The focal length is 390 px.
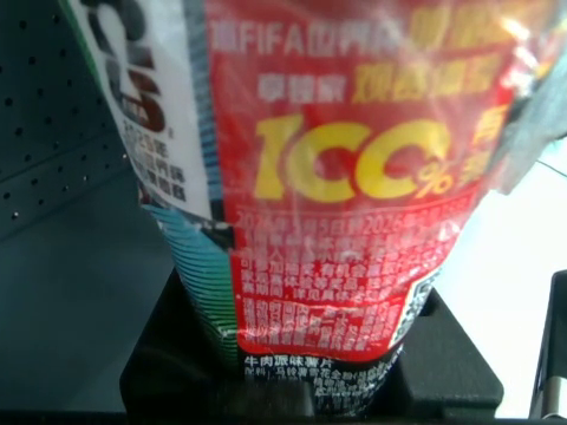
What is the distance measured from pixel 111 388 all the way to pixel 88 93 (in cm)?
23.4

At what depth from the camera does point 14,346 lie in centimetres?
24.3

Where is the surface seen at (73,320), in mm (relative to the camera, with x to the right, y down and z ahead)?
(-151, 78, 268)

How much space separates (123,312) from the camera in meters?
0.283

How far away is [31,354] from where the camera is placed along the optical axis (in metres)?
0.242

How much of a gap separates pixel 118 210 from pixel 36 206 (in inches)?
2.71

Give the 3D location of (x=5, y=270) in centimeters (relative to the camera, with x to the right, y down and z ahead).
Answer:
(-21.3, 4.5, 28.1)

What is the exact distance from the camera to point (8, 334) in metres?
0.247

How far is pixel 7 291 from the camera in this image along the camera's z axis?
0.885ft

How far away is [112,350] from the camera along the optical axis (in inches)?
10.22

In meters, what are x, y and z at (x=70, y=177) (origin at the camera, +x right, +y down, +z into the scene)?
(-0.191, -0.031, 0.335)

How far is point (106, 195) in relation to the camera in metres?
0.366

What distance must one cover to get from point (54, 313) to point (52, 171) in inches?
4.83

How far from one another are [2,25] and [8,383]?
0.750 feet

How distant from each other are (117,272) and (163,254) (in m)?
0.042

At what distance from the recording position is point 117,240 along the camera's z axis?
1.083ft

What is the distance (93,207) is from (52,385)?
0.548 ft

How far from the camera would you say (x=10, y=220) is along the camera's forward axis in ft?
0.981
